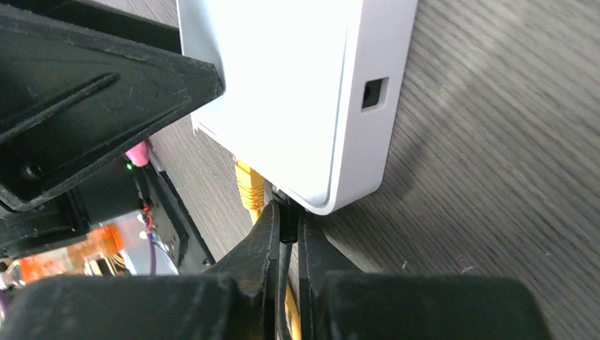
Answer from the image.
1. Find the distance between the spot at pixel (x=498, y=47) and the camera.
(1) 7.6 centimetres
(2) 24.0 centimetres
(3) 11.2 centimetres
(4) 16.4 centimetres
1
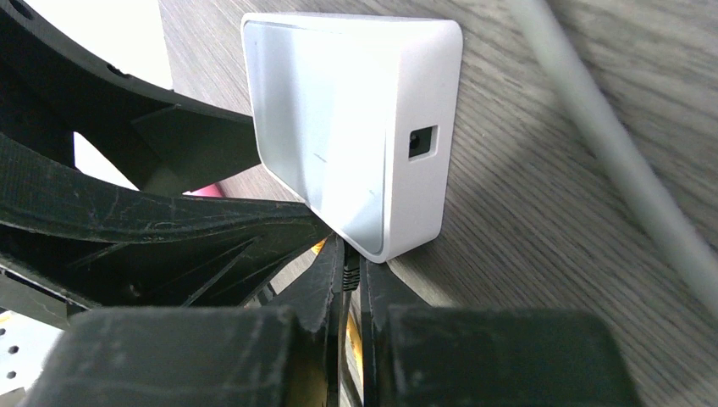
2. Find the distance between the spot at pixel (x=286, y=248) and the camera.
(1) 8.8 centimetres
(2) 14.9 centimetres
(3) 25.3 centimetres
2
